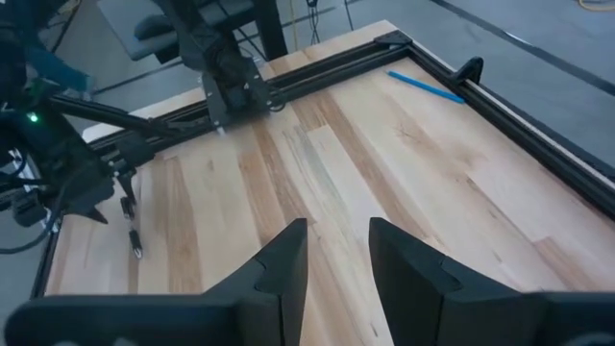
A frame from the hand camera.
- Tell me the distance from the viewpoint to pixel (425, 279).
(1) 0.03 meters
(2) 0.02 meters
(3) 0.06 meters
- (3)
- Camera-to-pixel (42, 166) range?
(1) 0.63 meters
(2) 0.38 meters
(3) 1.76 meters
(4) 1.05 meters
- (2)
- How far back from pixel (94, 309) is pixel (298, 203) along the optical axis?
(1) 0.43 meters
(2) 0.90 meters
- (1)
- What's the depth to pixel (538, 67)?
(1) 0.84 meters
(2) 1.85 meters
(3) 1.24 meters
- (2)
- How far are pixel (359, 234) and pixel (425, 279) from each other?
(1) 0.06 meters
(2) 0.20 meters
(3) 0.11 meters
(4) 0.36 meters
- (4)
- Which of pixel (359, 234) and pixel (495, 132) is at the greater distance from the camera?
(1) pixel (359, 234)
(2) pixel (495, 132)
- (2)
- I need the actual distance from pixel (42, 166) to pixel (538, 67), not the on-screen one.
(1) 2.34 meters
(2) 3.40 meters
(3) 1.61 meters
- (1)
